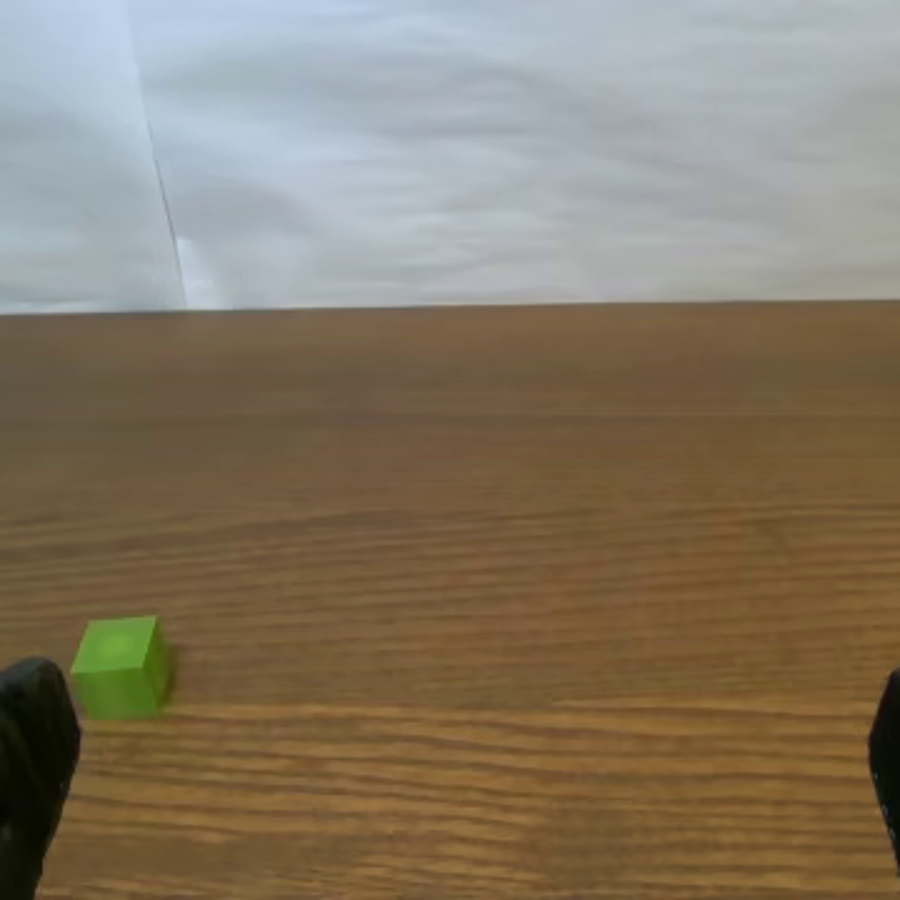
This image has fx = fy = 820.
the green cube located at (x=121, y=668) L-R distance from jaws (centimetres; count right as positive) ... -12.8
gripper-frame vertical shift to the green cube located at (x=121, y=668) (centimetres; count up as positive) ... -13.2
